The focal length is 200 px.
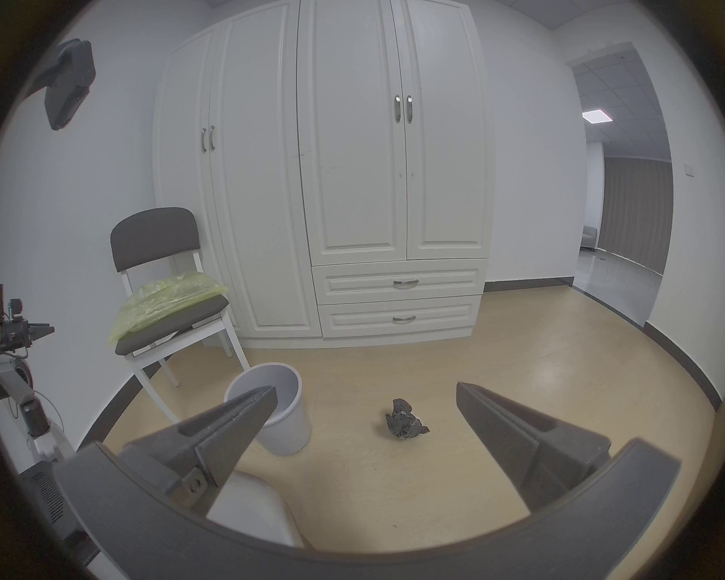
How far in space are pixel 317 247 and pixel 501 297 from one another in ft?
4.813

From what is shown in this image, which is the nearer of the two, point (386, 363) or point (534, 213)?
point (386, 363)

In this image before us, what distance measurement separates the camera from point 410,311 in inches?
35.54

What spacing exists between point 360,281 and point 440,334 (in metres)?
0.517

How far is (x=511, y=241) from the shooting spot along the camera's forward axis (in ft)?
4.272

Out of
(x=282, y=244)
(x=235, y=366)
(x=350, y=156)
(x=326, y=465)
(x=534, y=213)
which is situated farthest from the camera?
(x=534, y=213)

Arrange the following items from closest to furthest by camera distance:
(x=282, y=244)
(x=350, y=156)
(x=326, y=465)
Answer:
(x=326, y=465) < (x=350, y=156) < (x=282, y=244)

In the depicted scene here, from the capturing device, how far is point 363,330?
3.080ft

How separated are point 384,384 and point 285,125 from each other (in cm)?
109.0

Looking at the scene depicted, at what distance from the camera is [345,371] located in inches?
33.09

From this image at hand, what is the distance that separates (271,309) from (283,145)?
2.305 ft

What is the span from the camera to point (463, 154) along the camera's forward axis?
2.059 ft

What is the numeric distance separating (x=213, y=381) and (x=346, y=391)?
0.652m

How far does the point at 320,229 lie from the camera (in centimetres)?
74.1

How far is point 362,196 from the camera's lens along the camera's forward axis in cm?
69.6

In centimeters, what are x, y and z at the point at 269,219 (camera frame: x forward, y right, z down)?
(71.4, -36.8, -28.3)

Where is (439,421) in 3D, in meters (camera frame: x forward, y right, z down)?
(0.578, 0.269, 0.457)

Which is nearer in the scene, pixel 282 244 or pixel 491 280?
pixel 282 244

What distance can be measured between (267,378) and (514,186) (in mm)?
1867

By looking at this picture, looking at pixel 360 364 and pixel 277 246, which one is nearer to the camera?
pixel 277 246

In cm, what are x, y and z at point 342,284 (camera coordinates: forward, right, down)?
(83.7, -8.2, -2.6)

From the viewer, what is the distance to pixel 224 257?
768 millimetres

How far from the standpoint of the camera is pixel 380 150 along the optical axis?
627 millimetres
